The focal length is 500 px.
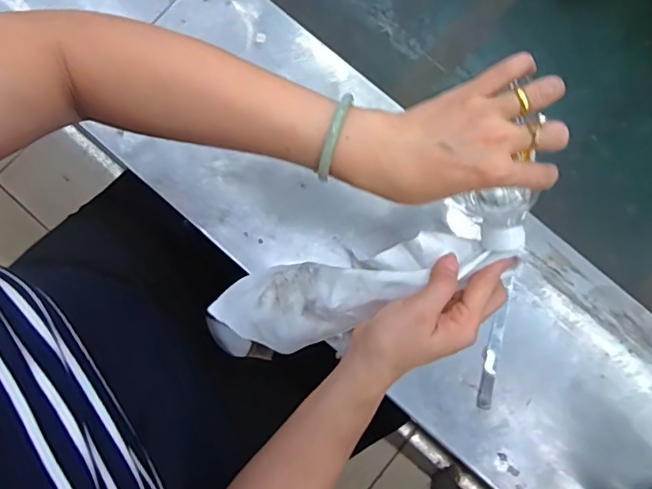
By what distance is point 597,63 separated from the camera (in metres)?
0.580

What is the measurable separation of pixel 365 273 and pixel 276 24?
0.295 metres

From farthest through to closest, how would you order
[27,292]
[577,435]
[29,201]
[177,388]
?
[29,201]
[177,388]
[577,435]
[27,292]

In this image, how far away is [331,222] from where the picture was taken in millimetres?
496

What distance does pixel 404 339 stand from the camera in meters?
0.349

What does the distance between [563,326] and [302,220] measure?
0.898 feet

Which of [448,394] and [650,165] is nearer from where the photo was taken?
[448,394]

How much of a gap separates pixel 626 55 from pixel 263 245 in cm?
47.5

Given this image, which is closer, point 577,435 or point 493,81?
point 493,81

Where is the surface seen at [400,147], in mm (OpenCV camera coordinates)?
(48, -62, 321)

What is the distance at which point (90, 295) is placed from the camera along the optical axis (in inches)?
24.06

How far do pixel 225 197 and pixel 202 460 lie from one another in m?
0.310

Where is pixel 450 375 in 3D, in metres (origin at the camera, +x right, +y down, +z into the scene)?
(0.119, 0.125, 0.479)

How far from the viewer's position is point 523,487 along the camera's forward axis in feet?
1.519

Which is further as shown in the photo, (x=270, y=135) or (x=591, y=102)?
(x=591, y=102)

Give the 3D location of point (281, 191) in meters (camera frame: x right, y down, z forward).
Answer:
(-0.045, -0.053, 0.504)

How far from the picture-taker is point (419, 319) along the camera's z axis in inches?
13.64

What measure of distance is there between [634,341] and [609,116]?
25.2 cm

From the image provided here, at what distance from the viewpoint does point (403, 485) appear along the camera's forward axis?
1.183 m

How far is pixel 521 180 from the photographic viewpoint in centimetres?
33.0

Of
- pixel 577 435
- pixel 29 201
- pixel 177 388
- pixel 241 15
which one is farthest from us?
pixel 29 201

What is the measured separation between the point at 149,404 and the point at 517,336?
42.8 centimetres

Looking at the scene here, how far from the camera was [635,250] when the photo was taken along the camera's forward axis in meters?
0.527
